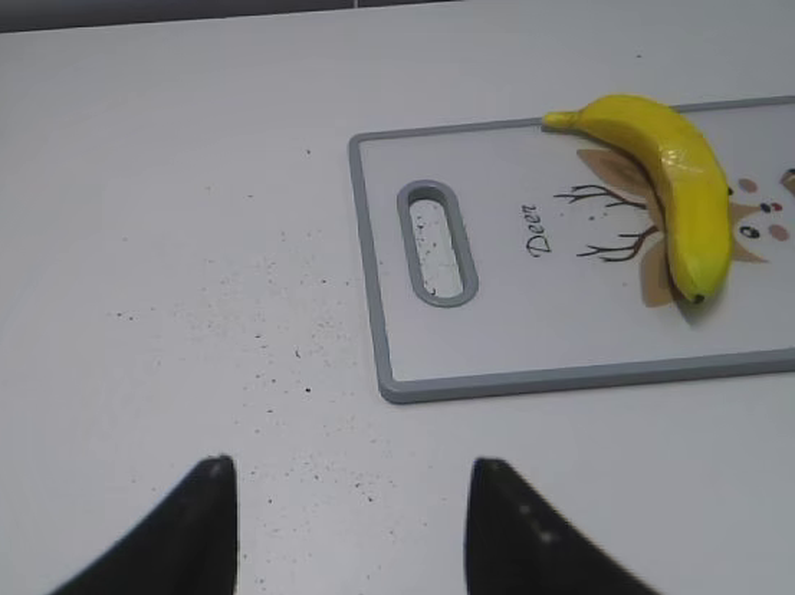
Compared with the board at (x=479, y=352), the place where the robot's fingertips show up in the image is lower.
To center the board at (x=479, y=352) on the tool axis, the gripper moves 7.5 centimeters right and 8.2 centimeters down.
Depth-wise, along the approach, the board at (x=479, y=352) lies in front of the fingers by 26.7 centimeters.
